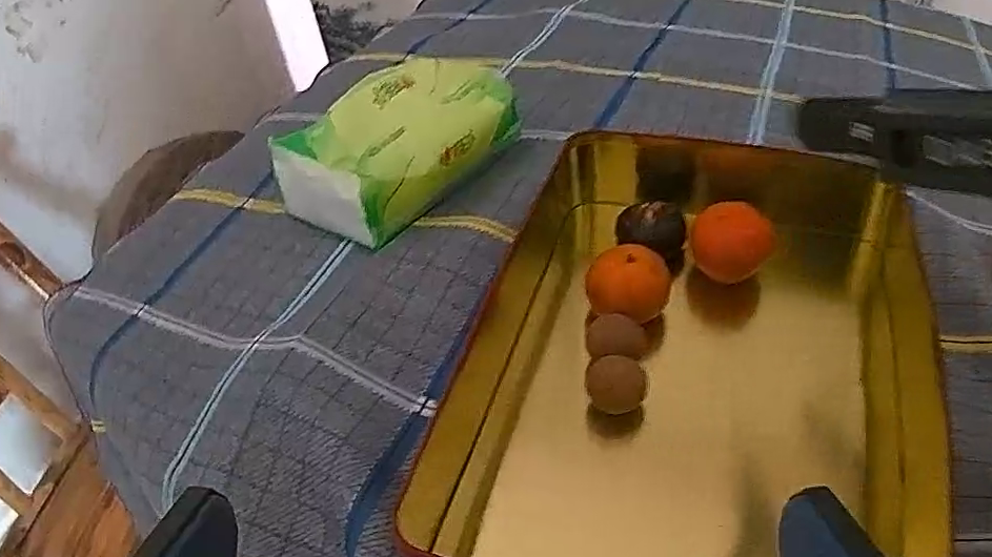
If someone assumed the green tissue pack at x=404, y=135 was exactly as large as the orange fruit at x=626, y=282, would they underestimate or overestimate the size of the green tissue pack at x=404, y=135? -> Underestimate.
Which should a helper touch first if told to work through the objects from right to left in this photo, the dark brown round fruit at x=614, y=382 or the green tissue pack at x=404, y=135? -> The dark brown round fruit.
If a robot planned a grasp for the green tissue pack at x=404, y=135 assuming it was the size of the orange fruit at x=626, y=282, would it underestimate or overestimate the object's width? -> Underestimate.
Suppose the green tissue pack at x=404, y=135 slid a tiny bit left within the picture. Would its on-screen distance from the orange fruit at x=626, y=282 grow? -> Yes.
